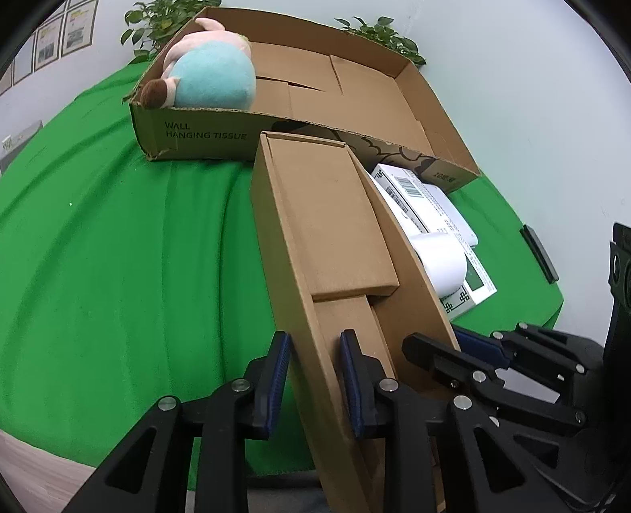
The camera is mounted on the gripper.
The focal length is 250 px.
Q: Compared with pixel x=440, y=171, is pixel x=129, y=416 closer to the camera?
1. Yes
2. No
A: 1
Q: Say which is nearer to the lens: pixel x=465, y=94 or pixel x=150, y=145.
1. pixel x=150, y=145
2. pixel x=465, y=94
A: 1
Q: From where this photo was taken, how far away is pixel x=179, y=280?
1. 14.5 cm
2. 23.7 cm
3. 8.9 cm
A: 1
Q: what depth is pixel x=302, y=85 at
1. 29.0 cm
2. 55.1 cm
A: 1
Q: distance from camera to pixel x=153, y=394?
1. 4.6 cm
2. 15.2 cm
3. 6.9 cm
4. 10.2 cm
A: 4
